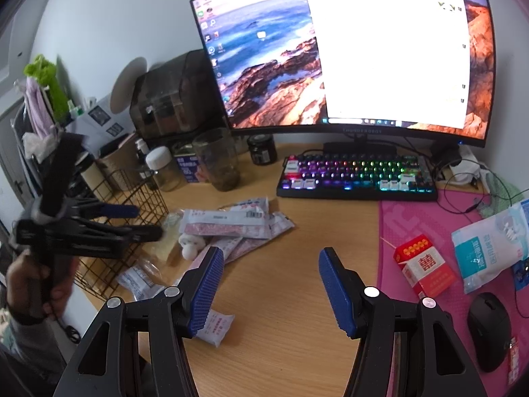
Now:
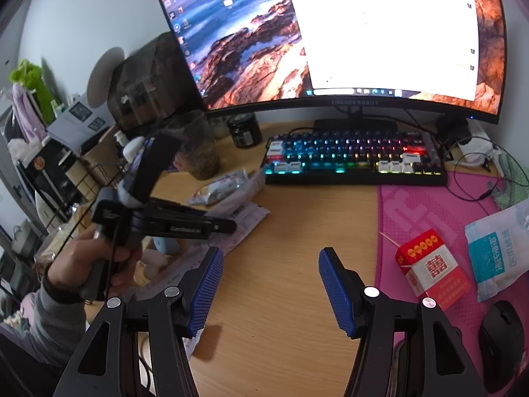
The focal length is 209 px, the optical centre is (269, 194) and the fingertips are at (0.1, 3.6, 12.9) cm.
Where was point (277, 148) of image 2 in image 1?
[293, 166]
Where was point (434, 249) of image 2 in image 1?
[425, 250]
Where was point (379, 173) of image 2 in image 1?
[380, 190]
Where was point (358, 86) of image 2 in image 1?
[366, 117]
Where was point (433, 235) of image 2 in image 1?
[424, 239]
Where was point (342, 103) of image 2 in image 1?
[351, 131]
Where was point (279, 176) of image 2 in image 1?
[295, 191]
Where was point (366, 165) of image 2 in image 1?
[370, 184]
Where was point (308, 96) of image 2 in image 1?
[323, 123]
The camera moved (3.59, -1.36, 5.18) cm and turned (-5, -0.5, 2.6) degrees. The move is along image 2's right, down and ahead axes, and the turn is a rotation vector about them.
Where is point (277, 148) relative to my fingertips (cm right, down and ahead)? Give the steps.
Same point in image 1: (293, 166)
Lens distortion: small
Without the rotation = (293, 166) rotated by (5, 0.5, -2.6) degrees = (294, 146)
Shift in x = 294 − 277 = 17 px
Pixels from centre = 294 − 269 = 25 px
Depth = (focal length × move right − pixels from centre × move ahead) / shift = (209 × 3.59 − 25 × 5.18) / 17 = (750.31 − 129.5) / 17 = 620.81 / 17 = 36.5 cm
Right of the camera ≈ 1.3 cm
Down from the camera ≈ -8.2 cm
From the fingertips = (right, down, depth) − fingertips = (1.3, -8.2, 36.5) − (0.1, 3.6, 12.9) = (1.2, -11.8, 23.6) cm
Between the fingers? no
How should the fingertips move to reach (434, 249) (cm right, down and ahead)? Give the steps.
Same point in image 1: (425, 250)
Lens distortion: noticeable, but triangulation still works here
Without the rotation = (425, 250) rotated by (5, 0.5, -2.6) degrees = (427, 224)
Shift in y = 224 − 249 = -25 px
Pixels from centre = 224 − 194 = 30 px
Depth = (focal length × move down − pixels from centre × move ahead) / shift = (209 × (-1.36) − 30 × 5.18) / (-25) = (-284.24 − 155.4) / (-25) = -439.64 / (-25) = 17.6 cm
Right of the camera ≈ 18.7 cm
Down from the camera ≈ 6.3 cm
From the fingertips = (right, down, depth) − fingertips = (18.7, 6.3, 17.6) − (0.1, 3.6, 12.9) = (18.6, 2.7, 4.7) cm
Between the fingers? no
